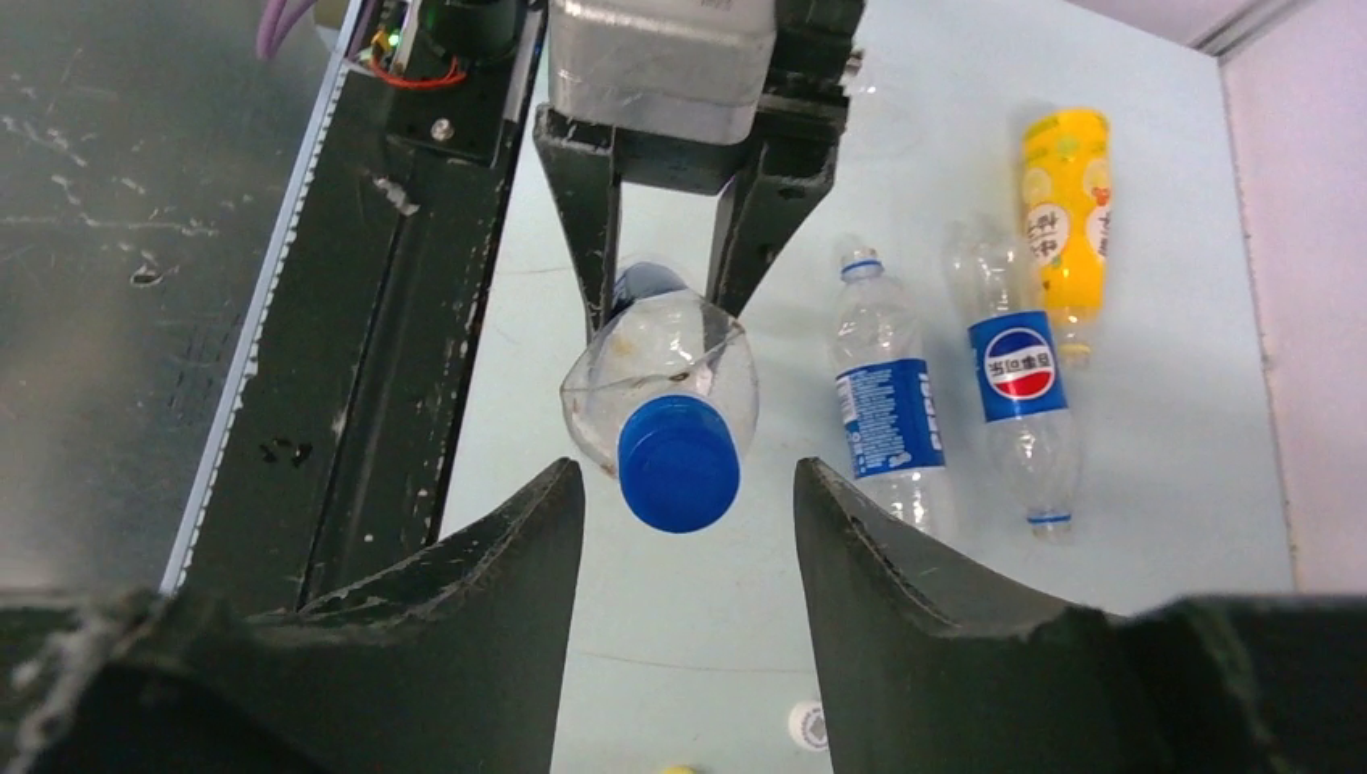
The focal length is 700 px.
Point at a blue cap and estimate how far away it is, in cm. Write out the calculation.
Pixel: (676, 447)
Endpoints: (678, 395), (678, 532)
Size in the image = 532 − 395 = 137 px
Real size ≈ 3.3 cm
Depth = focal length × real size / size in the image = 700 × 3.3 / 137 = 16.9 cm
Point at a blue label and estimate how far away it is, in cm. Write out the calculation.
Pixel: (885, 391)
Endpoints: (879, 365), (899, 470)
Size in the image = √((899 − 879)² + (470 − 365)²) = 107 px
Real size ≈ 7.2 cm
Depth = focal length × real size / size in the image = 700 × 7.2 / 107 = 47.1 cm
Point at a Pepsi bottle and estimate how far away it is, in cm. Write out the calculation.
Pixel: (988, 266)
Endpoints: (978, 224), (1056, 539)
Size in the image = √((1056 − 978)² + (539 − 224)²) = 325 px
Real size ≈ 26.8 cm
Depth = focal length × real size / size in the image = 700 × 26.8 / 325 = 57.7 cm
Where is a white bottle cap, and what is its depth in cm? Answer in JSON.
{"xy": [805, 710], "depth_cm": 44.3}
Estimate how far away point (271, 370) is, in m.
0.410
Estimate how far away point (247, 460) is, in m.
0.394
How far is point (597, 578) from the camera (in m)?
0.436
